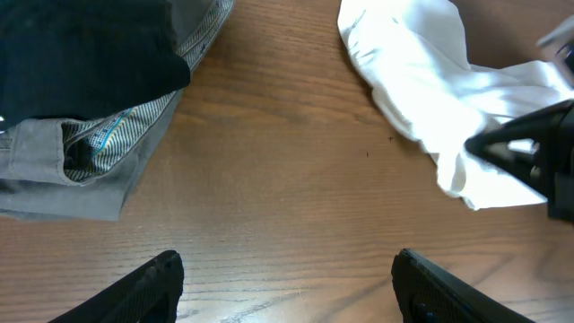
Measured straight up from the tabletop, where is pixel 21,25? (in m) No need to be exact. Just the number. 0.10
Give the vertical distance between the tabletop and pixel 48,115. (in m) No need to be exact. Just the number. 0.10
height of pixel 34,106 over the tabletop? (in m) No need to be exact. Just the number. 0.10
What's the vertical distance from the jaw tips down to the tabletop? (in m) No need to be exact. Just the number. 0.21
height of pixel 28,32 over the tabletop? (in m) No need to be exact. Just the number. 0.10
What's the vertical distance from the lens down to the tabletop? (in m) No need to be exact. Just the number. 0.30
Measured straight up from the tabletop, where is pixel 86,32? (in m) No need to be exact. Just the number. 0.10
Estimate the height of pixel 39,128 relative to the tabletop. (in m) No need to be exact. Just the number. 0.10
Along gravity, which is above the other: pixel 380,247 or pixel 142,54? pixel 142,54
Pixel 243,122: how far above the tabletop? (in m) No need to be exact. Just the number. 0.00
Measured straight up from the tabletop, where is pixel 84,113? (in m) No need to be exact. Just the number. 0.09
